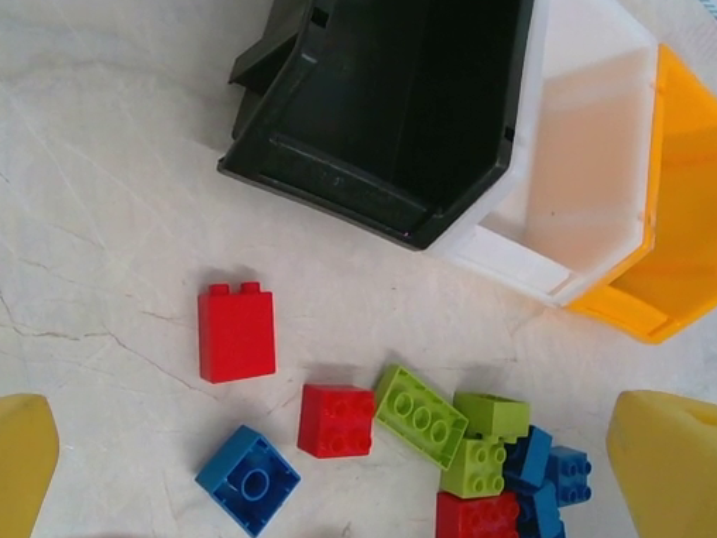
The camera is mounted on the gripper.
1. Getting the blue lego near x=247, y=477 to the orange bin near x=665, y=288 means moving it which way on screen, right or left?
right
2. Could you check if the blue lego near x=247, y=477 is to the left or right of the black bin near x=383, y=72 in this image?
left
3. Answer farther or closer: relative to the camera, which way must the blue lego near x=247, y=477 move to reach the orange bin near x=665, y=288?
farther
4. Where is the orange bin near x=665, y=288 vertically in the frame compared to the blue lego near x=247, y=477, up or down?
up
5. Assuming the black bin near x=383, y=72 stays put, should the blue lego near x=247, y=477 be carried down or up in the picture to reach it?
up
